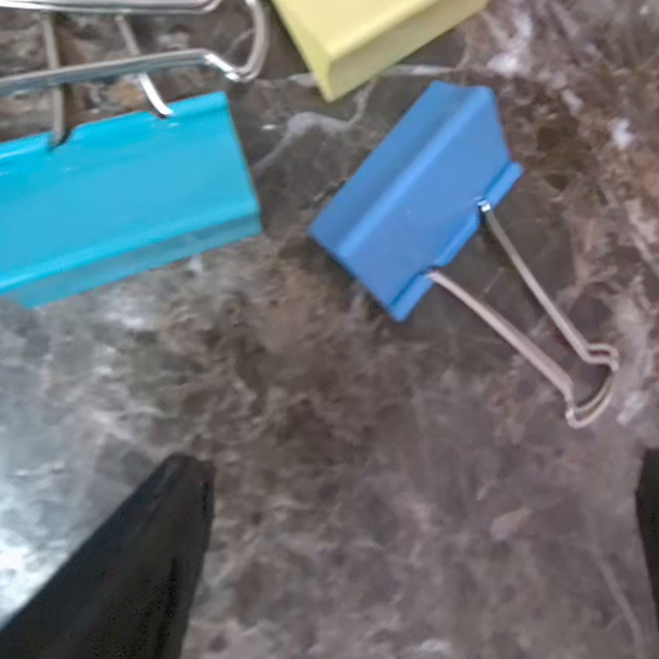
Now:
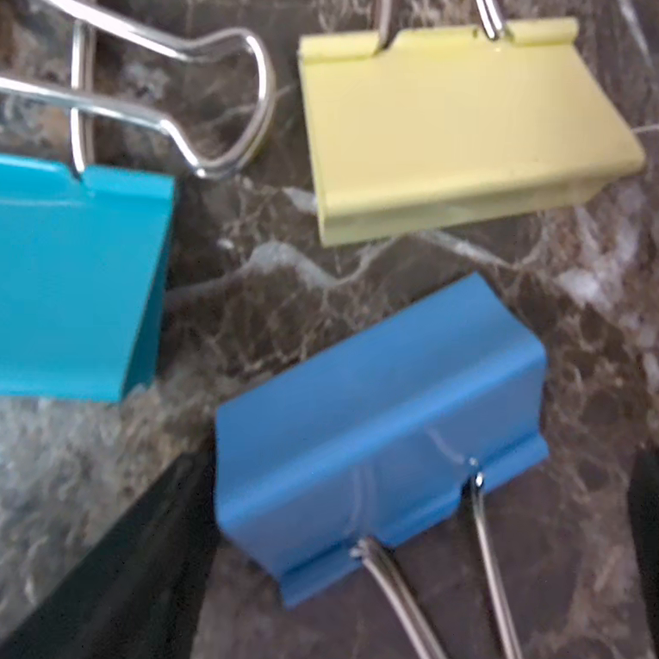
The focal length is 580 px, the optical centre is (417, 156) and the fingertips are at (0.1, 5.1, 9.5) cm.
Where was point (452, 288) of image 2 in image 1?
[423, 94]
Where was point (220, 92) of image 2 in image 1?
[224, 31]
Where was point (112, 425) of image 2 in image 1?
[247, 267]
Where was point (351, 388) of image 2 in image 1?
[385, 163]
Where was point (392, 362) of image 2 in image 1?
[403, 140]
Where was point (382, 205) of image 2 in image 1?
[359, 43]
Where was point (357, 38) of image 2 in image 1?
out of view
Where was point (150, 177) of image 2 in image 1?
[207, 96]
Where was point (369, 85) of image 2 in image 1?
out of view
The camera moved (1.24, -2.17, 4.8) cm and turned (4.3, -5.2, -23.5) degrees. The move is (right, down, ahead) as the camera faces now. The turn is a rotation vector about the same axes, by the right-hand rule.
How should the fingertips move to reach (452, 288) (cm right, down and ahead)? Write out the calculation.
In image 1: (423, 94)
Lens distortion: small, but non-square pixels can throw off triangulation
Estimated depth ≈ 10.6 cm
Right of the camera ≈ 0.6 cm
Down from the camera ≈ 2.2 cm
Offset = (right, down, depth) - fingertips = (0.6, 2.2, 10.6) - (0.1, 5.1, 9.5) = (0.5, -2.9, 1.1) cm
Between the fingers? no
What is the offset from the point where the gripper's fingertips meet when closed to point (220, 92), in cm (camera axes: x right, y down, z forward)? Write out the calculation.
In image 1: (224, 31)
Lens distortion: small
With the camera's turn undone = (224, 31) rotated by (-4.3, 5.2, 23.5) degrees = (336, 24)
Parallax in x = 336 - 220 = 116 px
Pixels from centre = 336 - 417 = -81 px
Depth = (focal length · move right - pixels from centre · move ahead) / parallax = (580 · 1.24 - (-81) · 4.8) / 116 = (719.2 - (-388.8)) / 116 = 1108 / 116 = 9.6 cm
Right of the camera = (x - centre x) · depth / focal length = (220 - 417) · 9.6 / 580 = -3.3 cm
Down from the camera = (y - centre y) · depth / focal length = (92 - 156) · 9.6 / 580 = -1.1 cm
Offset = (right, down, depth) - fingertips = (-3.3, -1.1, 9.6) - (0.1, 5.1, 9.5) = (-3.4, -6.2, 0.1) cm
Between the fingers? no
